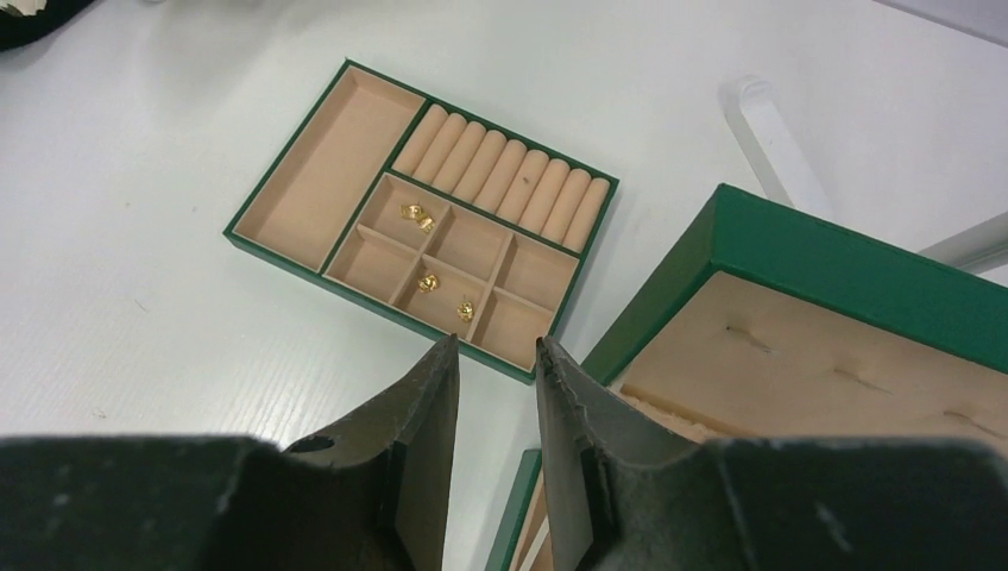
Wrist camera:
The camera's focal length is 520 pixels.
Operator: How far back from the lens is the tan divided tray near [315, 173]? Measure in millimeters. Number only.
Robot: 363
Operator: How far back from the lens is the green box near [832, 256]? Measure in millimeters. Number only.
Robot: 133
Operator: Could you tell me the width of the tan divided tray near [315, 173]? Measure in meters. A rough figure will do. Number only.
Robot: 0.15
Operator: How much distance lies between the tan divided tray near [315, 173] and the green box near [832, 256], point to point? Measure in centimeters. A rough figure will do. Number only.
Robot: 33
